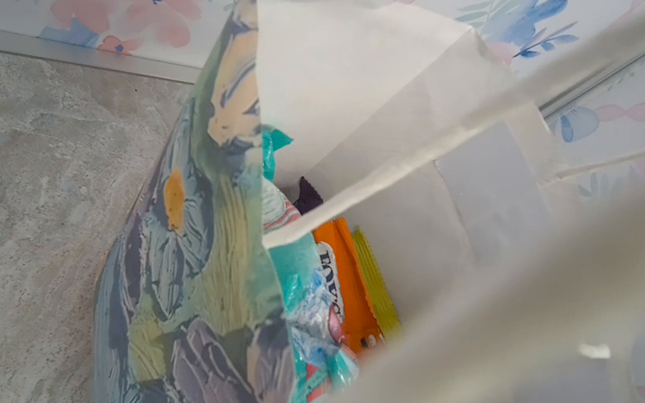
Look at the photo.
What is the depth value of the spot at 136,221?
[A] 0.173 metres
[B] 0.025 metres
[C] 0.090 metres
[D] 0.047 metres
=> A
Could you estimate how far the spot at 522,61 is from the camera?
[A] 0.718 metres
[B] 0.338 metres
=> A
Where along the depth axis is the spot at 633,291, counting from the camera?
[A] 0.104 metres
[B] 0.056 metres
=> A
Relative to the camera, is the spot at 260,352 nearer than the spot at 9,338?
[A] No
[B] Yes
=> B
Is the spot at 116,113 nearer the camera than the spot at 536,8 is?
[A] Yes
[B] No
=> A
